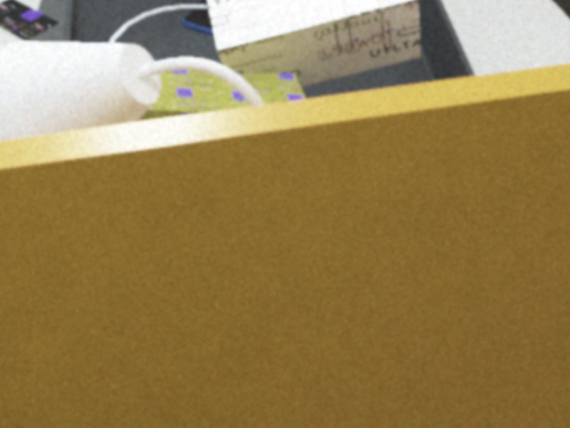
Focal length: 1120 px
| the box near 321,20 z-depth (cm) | 101.6 |
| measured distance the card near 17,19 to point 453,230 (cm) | 81.4 |
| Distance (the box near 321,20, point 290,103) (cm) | 49.6 |
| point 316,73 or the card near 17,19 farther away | card near 17,19 |
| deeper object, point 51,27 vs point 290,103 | point 51,27 |
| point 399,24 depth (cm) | 104.3 |
